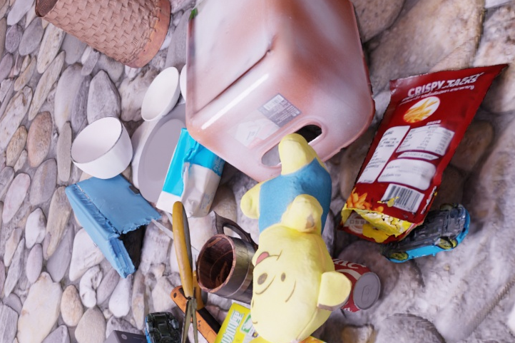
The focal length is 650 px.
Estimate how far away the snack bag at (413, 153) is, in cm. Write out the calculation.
Edges: (450, 70), (360, 238)
Physical span ≈ 20.3 cm
Span in pixels = sqrt((450 - 360)^2 + (238 - 70)^2) = 191 px
Depth = focal length * physical span / span in pixels = 650 * 20.3 / 191 = 69.1 cm
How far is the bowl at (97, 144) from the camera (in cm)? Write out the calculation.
Edges: (70, 150), (133, 150)
Physical span ≈ 11.5 cm
Span in pixels = 133 - 70 = 63 px
Depth = focal length * physical span / span in pixels = 650 * 11.5 / 63 = 118.7 cm
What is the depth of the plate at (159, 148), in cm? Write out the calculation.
Edges: (183, 103), (147, 200)
Physical span ≈ 17.5 cm
Span in pixels = sqrt((183 - 147)^2 + (200 - 103)^2) = 103 px
Depth = focal length * physical span / span in pixels = 650 * 17.5 / 103 = 110.4 cm
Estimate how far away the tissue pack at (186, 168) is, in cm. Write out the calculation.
Edges: (186, 129), (159, 209)
Physical span ≈ 11.9 cm
Span in pixels = sqrt((186 - 159)^2 + (209 - 129)^2) = 84 px
Depth = focal length * physical span / span in pixels = 650 * 11.9 / 84 = 92.1 cm
